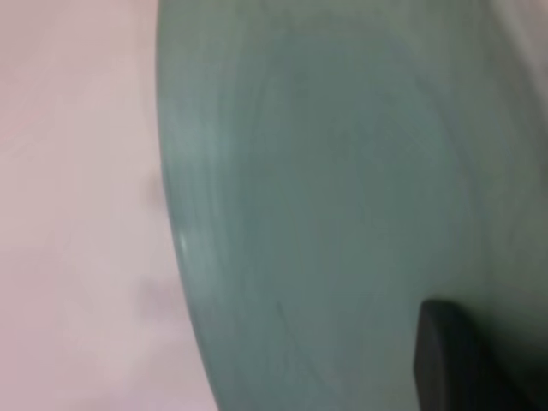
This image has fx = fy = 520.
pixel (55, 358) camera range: 33.6 cm
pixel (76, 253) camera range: 33.4 cm
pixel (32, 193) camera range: 32.6 cm
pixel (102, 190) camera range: 33.5 cm
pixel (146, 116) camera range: 33.7 cm
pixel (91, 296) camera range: 33.8 cm
